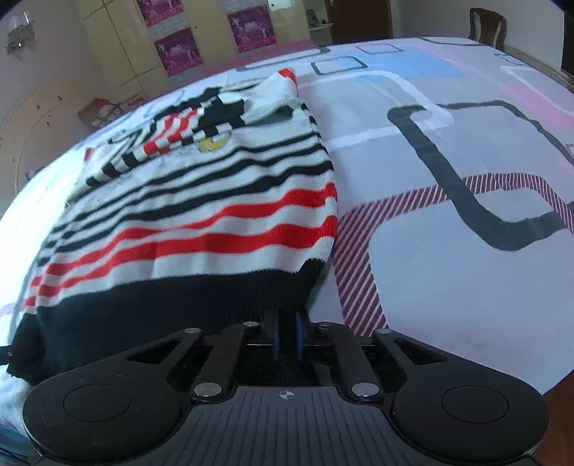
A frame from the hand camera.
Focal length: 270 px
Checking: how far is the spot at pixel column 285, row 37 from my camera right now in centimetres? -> 204.2
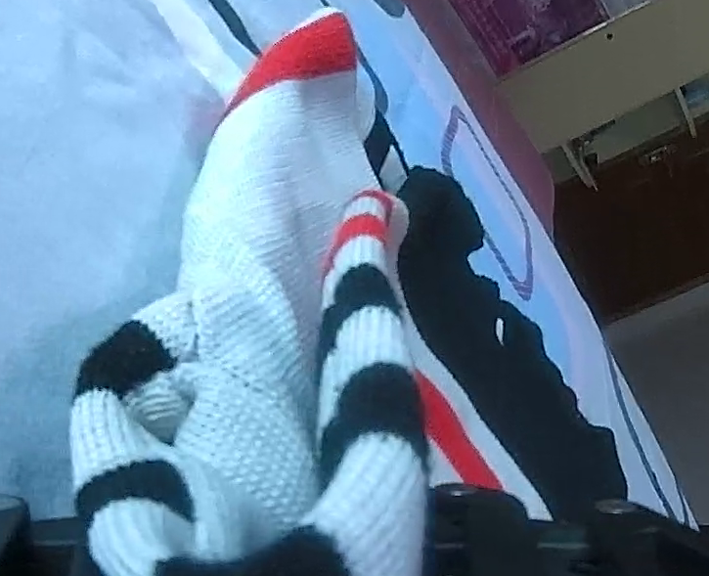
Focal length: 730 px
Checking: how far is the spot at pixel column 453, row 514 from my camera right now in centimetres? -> 10.2
